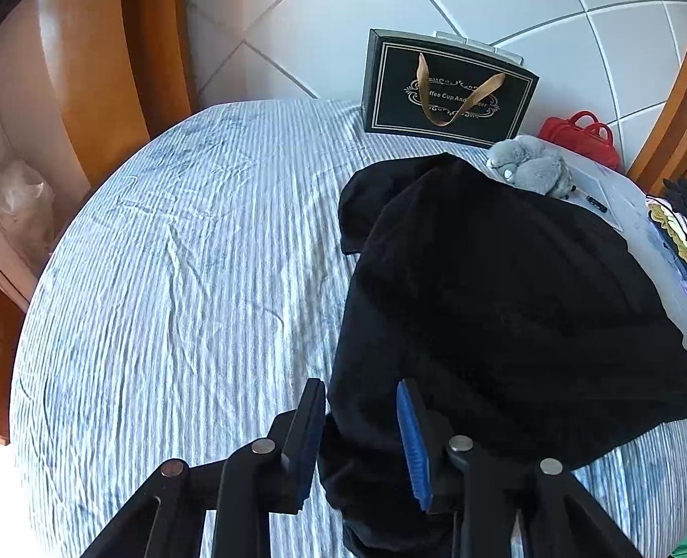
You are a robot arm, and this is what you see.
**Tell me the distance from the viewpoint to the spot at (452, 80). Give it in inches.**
15.3 inches.

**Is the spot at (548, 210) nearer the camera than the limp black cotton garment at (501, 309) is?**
No.

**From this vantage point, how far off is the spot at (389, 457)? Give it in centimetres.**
18.5 centimetres.

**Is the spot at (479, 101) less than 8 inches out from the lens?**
No.

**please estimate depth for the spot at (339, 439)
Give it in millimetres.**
197 millimetres.

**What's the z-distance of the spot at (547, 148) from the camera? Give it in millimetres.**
399 millimetres.

